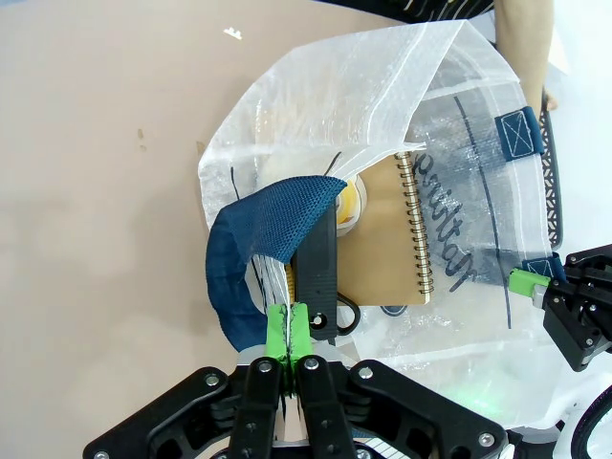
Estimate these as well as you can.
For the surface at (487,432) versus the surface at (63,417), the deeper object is the surface at (63,417).
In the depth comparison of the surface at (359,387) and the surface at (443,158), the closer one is the surface at (359,387).
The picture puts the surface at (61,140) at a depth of 24.5 centimeters.
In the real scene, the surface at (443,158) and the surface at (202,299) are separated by 24.5 centimeters, point to point.
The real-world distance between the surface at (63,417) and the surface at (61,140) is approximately 26.0 centimeters.
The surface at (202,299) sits 31.8 centimeters from the camera.
